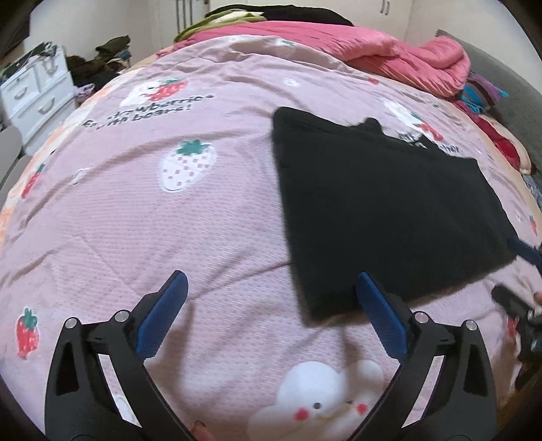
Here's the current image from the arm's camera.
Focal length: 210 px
What's the distance from my viewpoint to pixel (416, 279)?
5.3 inches
Between pixel (292, 326) and the pink strawberry-print bedspread at pixel (169, 237), which is nearer the lens?
pixel (292, 326)
Q: distance between the pink strawberry-print bedspread at pixel (169, 237) and pixel (362, 50)?
34.2 inches
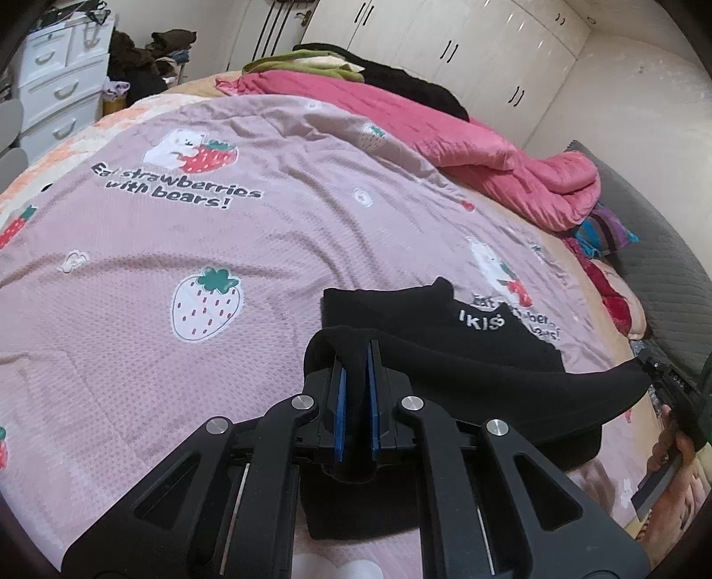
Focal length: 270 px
What's the distance from my viewpoint to the pink strawberry sheet at pixel (178, 192)?
10.6 inches
Between the black garment at pixel (485, 321) and pixel (203, 364), which is nearer the lens?
pixel (203, 364)
Q: distance between the black garment at pixel (485, 321) and pixel (151, 149)?
21.8 inches
